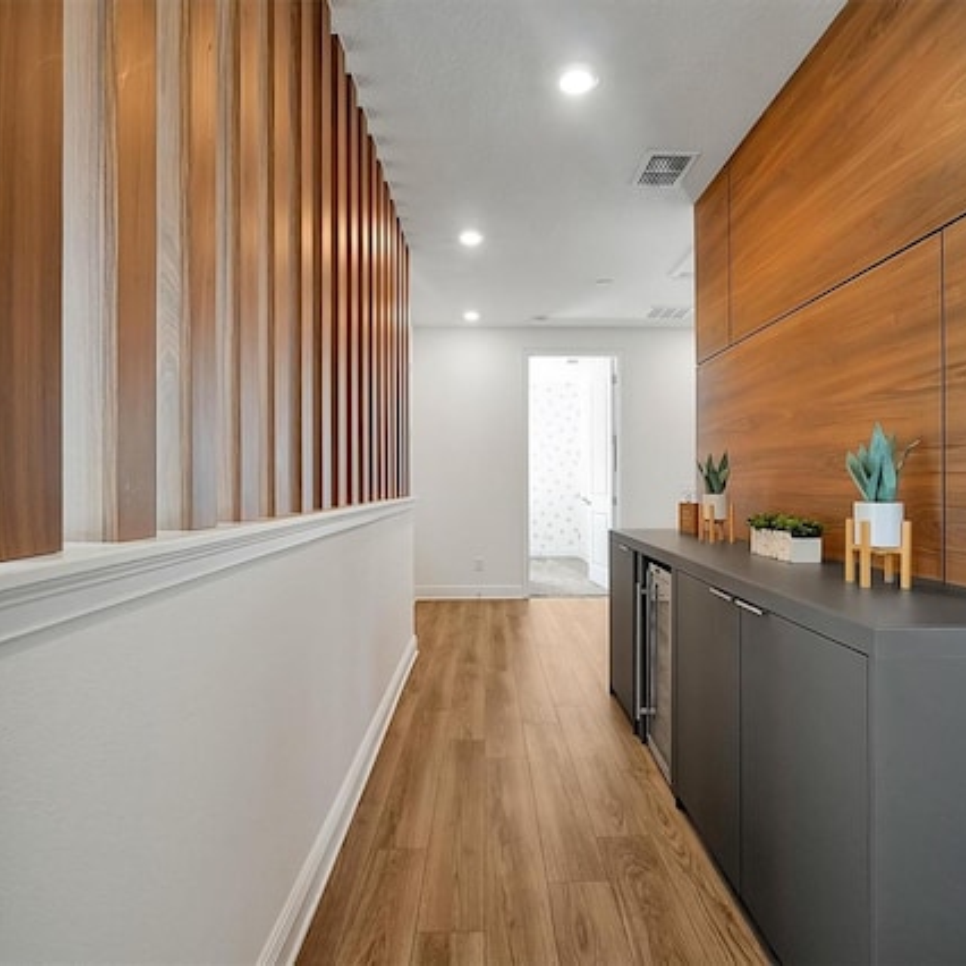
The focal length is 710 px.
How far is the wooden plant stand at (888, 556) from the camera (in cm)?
161.6
